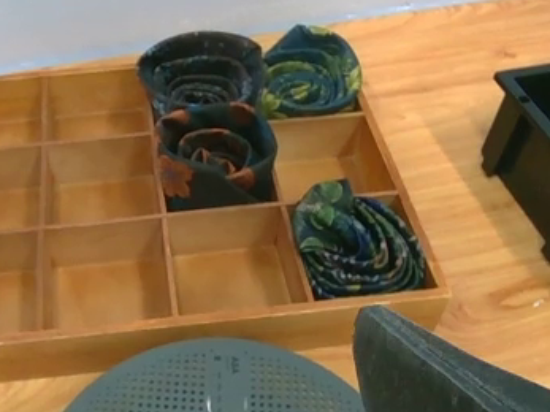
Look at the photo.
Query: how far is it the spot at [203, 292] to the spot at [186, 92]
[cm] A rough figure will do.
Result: I get 18 cm.
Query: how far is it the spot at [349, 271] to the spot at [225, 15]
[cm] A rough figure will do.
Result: I get 34 cm.
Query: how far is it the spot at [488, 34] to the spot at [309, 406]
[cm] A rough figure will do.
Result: I get 49 cm.
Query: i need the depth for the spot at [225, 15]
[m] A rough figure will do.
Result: 0.67 m, roughly.
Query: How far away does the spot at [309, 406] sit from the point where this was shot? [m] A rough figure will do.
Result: Its depth is about 0.37 m.
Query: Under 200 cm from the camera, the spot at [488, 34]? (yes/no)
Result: yes
